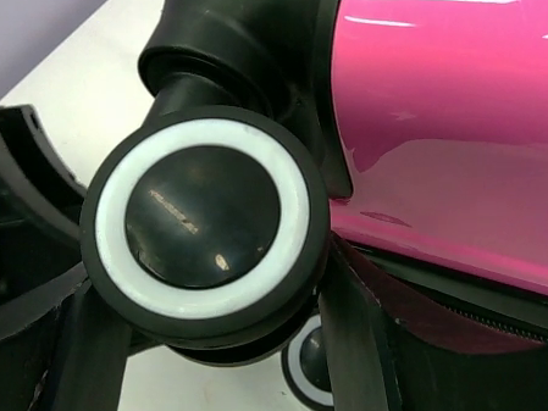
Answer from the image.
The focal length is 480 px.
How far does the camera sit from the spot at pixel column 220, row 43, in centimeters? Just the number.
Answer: 12.4
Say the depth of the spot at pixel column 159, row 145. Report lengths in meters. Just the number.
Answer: 0.104
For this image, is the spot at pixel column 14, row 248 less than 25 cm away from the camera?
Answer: yes
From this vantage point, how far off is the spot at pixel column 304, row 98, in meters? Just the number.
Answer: 0.137
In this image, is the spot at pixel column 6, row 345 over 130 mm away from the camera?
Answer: no
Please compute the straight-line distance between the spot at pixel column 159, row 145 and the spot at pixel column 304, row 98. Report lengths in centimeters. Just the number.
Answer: 5.1
